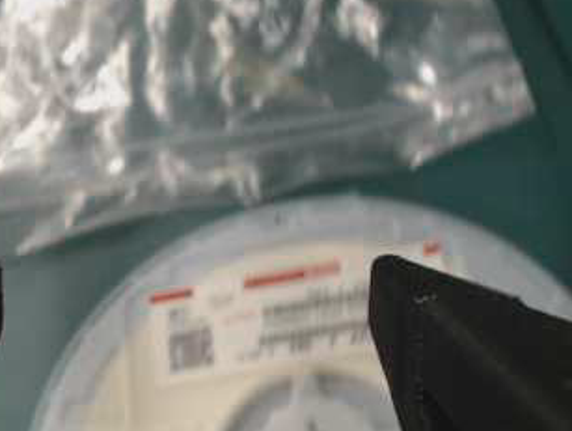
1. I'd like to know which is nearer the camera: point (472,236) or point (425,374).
point (425,374)
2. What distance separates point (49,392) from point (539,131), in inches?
7.0
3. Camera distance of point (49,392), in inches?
14.5
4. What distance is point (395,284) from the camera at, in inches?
5.4
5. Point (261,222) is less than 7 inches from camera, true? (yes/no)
no
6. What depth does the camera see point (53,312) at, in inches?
15.5
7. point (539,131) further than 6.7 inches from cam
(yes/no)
yes
